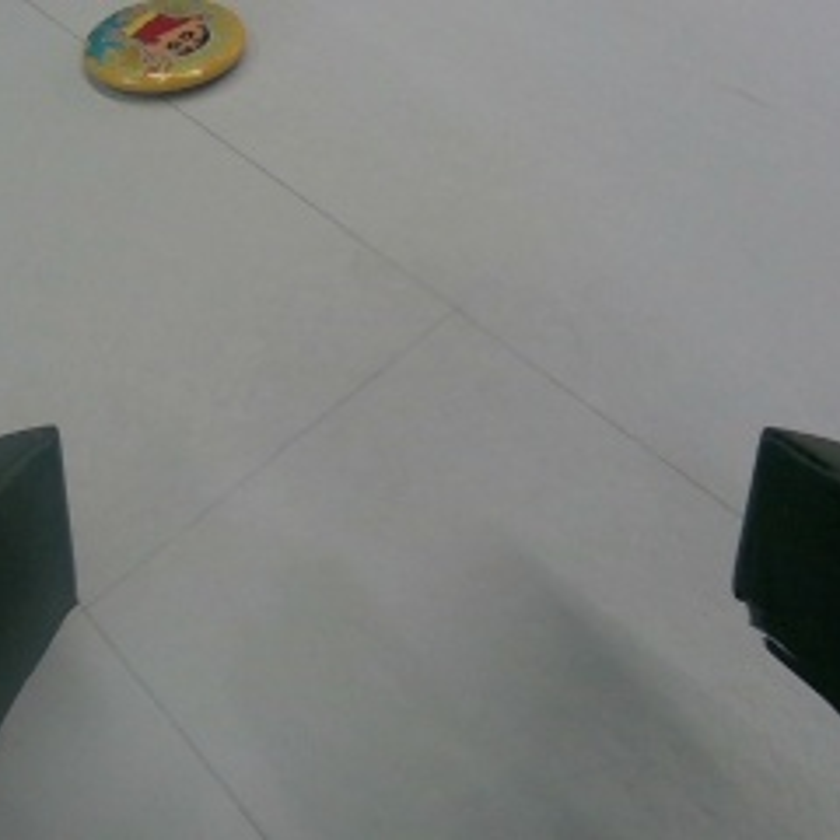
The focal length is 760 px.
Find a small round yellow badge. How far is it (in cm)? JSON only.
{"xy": [162, 43], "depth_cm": 19.9}
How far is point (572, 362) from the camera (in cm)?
15.1
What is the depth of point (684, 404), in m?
0.146
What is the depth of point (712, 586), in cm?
12.6
